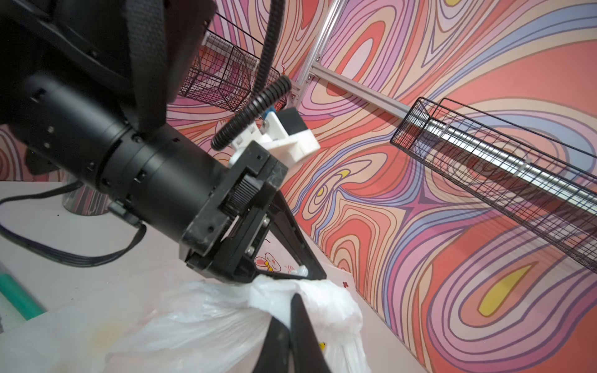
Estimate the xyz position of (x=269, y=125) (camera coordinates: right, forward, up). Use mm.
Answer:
(-17, 189, 52)

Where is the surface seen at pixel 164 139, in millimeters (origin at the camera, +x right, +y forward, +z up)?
(-77, 129, 27)

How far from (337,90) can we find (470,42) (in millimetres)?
343

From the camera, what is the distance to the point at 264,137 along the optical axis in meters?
0.190

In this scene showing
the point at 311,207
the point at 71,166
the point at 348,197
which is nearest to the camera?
the point at 71,166

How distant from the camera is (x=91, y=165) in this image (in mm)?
117

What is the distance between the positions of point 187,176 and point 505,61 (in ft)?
2.206

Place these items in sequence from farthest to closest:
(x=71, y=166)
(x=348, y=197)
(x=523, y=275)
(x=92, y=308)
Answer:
(x=348, y=197) > (x=523, y=275) > (x=92, y=308) > (x=71, y=166)

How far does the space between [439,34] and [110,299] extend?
2.832ft

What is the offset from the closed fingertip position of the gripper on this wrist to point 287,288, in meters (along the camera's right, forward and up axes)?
(-0.001, 0.002, 0.006)

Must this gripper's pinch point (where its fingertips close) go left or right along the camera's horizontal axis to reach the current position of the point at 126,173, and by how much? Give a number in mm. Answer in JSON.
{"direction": "left", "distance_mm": 93}

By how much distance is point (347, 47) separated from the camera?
2.261 ft

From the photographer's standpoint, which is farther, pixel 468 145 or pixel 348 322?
pixel 468 145

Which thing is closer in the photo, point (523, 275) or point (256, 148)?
point (256, 148)

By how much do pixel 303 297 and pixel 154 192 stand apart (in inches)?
3.92

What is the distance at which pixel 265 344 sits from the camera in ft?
0.216

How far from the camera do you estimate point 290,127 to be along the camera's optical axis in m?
0.191

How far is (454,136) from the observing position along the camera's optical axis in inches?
18.54

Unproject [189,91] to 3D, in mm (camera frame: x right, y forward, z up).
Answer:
(-263, 559, 236)

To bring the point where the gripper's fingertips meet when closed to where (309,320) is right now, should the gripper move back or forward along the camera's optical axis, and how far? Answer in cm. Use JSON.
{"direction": "back", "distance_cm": 1.9}

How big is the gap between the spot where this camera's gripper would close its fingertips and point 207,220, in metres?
0.054

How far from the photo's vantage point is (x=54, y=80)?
0.364ft

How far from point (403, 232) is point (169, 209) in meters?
0.607

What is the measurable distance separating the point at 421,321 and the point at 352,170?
42.2cm

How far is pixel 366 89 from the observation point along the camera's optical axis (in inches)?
23.93

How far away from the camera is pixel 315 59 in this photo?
73.9 cm
